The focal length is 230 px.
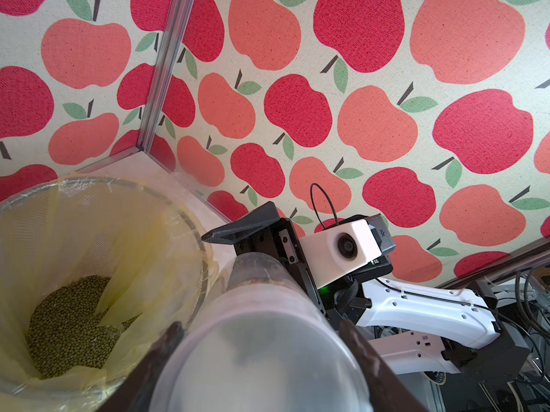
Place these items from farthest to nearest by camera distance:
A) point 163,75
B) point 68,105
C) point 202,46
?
1. point 163,75
2. point 202,46
3. point 68,105

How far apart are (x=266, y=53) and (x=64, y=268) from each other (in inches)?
22.77

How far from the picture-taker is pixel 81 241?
0.34m

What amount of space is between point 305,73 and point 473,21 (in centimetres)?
31.1

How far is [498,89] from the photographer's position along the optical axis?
47.2 centimetres

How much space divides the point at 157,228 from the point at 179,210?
41 millimetres

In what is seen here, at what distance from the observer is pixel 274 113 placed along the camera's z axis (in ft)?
2.01

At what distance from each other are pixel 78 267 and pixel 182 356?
424 millimetres

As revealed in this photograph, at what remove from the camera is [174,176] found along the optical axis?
81.0 cm

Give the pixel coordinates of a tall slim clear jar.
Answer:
[256, 342]

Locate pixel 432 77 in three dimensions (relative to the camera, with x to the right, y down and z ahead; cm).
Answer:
(32.0, -24.8, 48.8)

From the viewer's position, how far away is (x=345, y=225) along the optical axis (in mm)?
187

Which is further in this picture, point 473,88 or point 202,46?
point 202,46

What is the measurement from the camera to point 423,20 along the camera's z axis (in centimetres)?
45.1

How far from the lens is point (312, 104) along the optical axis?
0.58 m

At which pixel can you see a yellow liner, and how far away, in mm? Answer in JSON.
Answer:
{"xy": [78, 181], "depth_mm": 276}

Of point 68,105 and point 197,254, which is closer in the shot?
point 197,254

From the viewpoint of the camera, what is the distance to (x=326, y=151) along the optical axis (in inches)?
24.51

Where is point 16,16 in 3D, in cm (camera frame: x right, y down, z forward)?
(-38.3, -26.3, 31.1)
